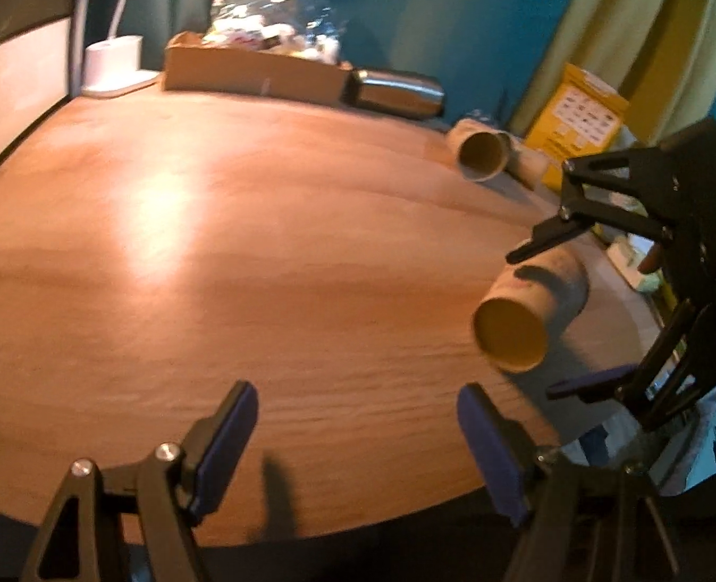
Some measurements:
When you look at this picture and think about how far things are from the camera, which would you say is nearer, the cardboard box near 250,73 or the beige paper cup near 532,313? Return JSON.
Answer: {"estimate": "beige paper cup"}
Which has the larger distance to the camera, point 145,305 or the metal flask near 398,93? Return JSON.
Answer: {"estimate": "metal flask near 398,93"}
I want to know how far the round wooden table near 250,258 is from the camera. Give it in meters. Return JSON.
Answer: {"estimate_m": 0.186}
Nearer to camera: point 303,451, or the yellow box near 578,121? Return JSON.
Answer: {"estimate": "point 303,451"}
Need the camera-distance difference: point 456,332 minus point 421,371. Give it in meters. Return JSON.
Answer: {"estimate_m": 0.030}
